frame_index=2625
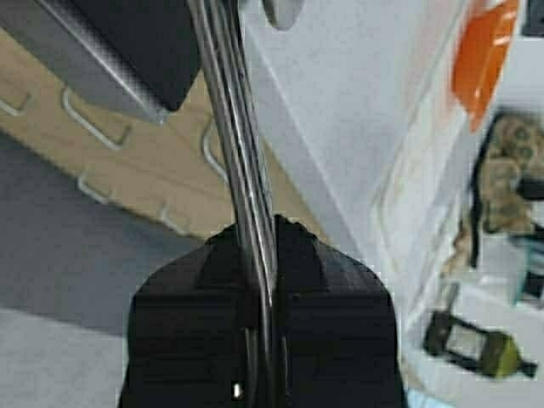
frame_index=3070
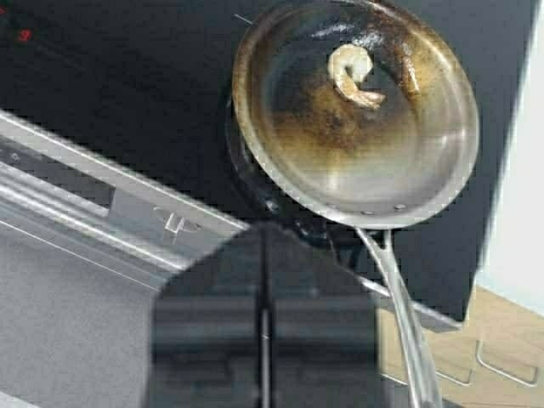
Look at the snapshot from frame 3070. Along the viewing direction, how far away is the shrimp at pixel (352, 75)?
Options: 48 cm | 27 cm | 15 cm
48 cm

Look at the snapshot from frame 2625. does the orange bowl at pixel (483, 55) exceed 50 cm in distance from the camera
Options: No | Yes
Yes

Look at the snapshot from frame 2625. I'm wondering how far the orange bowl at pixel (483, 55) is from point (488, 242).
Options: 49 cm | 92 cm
92 cm

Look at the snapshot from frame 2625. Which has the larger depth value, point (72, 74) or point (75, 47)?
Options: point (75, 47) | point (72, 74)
point (72, 74)

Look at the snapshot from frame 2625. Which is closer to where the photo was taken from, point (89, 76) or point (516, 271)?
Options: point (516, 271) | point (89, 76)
point (89, 76)

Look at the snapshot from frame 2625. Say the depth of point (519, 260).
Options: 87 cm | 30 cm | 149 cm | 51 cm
149 cm

